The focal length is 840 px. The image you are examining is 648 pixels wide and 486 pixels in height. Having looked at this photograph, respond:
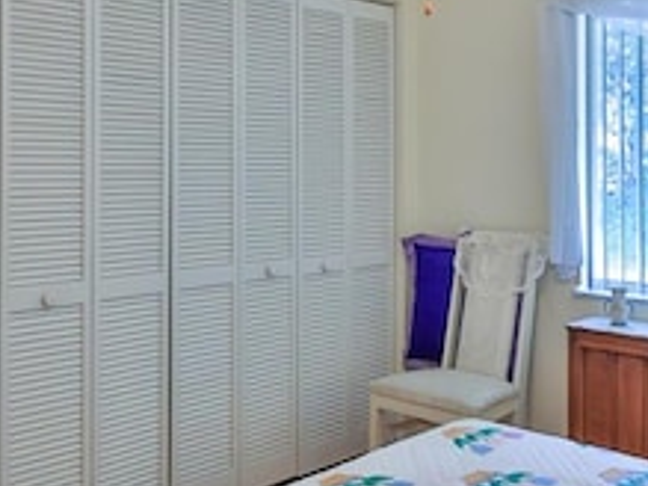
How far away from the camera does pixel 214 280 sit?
125 inches

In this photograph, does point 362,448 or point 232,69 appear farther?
point 362,448

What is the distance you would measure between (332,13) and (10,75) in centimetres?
141

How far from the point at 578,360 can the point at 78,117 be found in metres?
1.90

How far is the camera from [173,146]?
3.00 meters

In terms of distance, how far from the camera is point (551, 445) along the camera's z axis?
218 cm

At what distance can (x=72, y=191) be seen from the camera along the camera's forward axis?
9.05 feet

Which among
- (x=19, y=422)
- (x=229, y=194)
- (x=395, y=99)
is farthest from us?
(x=395, y=99)

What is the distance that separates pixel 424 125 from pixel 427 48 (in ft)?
1.16

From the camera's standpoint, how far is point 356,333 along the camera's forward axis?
3.71 m

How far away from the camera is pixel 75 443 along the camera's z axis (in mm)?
2850

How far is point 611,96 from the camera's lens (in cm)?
319

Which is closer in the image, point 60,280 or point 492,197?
point 60,280

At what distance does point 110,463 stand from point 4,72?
1328mm

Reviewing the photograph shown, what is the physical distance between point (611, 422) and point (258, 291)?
4.52 ft

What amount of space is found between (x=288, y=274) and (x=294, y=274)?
3cm

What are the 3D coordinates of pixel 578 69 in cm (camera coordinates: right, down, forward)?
(100, -68, 322)

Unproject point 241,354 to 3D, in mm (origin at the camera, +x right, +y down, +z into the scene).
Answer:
(-310, 413, 3296)

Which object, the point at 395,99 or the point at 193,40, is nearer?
the point at 193,40

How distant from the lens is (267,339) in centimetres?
338

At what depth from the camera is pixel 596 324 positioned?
3.02 meters

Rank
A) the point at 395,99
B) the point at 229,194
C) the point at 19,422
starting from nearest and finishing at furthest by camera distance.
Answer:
the point at 19,422 → the point at 229,194 → the point at 395,99

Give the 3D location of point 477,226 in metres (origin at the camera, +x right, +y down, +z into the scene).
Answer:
(0.68, -0.08, 3.66)
